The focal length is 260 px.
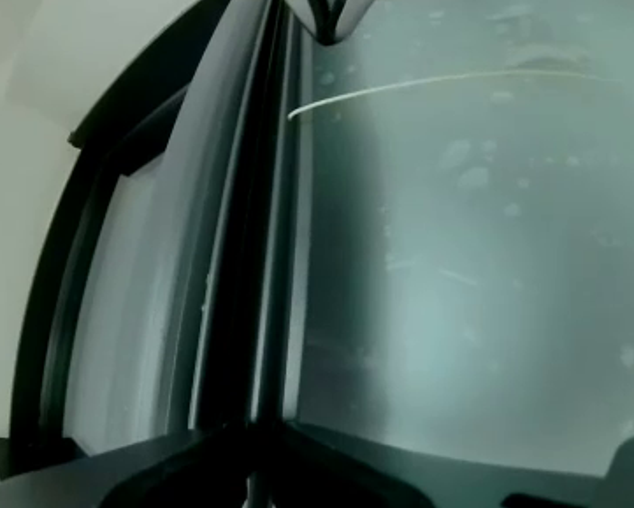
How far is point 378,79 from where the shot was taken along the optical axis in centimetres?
25.2

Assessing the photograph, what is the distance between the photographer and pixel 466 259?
0.16 metres

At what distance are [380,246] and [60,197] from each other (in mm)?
857

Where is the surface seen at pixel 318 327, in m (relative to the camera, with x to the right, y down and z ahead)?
(0.002, 0.050, 0.179)

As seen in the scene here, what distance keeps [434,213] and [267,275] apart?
124 mm

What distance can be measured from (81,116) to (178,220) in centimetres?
86.3

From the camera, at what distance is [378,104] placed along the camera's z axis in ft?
0.79

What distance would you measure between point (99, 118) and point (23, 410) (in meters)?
0.80

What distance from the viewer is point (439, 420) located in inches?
5.06

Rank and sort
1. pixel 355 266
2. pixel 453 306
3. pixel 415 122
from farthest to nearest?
pixel 415 122 → pixel 355 266 → pixel 453 306

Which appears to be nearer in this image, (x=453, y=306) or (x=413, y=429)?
(x=413, y=429)

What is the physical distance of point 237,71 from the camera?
0.519 feet

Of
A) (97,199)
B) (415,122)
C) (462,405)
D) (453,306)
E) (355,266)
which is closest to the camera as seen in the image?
(462,405)

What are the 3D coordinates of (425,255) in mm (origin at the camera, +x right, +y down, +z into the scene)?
(70, 0, 172)

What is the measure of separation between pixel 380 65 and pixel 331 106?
0.07 m

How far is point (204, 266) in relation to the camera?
0.363 ft

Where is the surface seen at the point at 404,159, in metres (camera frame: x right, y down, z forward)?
(0.068, -0.073, 0.206)

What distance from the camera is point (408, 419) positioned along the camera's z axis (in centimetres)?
13.5

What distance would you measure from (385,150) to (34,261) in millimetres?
837

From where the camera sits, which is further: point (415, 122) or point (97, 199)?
point (97, 199)

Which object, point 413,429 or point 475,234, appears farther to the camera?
point 475,234

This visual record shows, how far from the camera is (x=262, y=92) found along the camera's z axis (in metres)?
0.16

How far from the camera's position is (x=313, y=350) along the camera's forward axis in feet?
0.57
